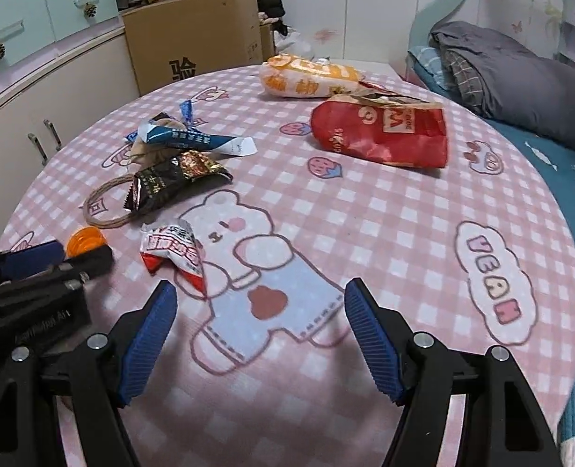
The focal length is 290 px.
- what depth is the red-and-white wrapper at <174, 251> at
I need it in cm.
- ~15.6 centimetres
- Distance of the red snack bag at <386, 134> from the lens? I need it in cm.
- ~22.5 centimetres
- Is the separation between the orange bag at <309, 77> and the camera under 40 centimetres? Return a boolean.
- true
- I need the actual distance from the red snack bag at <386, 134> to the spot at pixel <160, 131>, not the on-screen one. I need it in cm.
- ~18.4 centimetres
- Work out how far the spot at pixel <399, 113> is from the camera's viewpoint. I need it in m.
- ~0.213 metres
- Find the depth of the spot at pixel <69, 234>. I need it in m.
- ~0.183 metres
